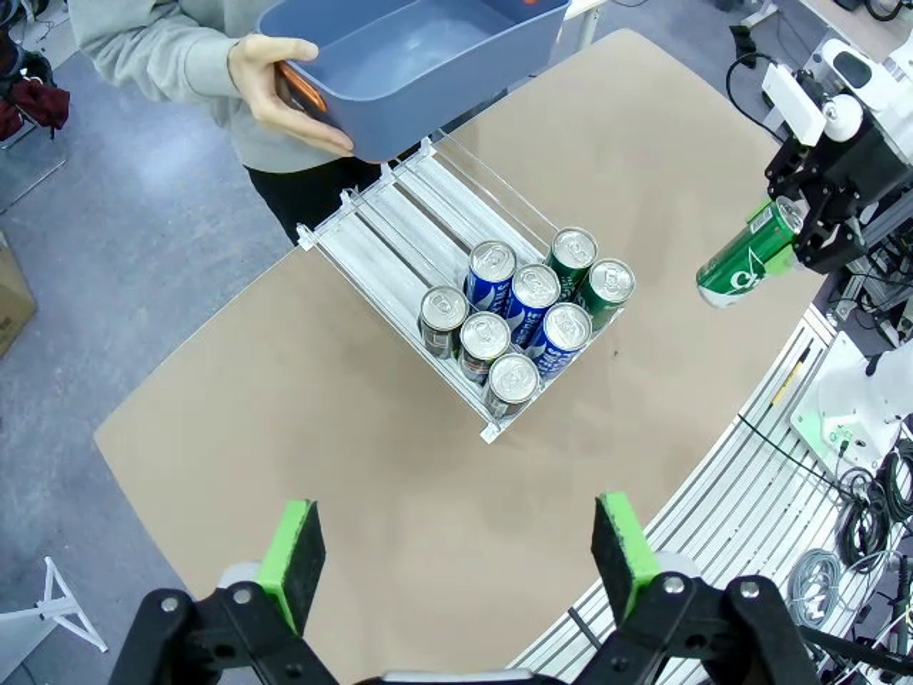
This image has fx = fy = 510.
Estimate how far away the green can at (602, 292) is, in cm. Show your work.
Actual span: about 5.0 cm
Opposite edges: (585, 280), (623, 306)
Apparent span = sqrt((623 - 585)^2 + (306 - 280)^2) = 46 px
Distance = focal length * actual span / apparent span = 510 * 5.0 / 46 = 55.4 cm
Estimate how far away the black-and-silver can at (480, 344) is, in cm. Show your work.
Actual span: about 4.7 cm
Opposite edges: (461, 330), (498, 358)
Apparent span = sqrt((498 - 461)^2 + (358 - 330)^2) = 46 px
Distance = focal length * actual span / apparent span = 510 * 4.7 / 46 = 52.1 cm
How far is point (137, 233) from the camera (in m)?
1.68
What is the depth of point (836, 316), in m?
1.59
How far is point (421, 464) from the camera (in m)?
0.61
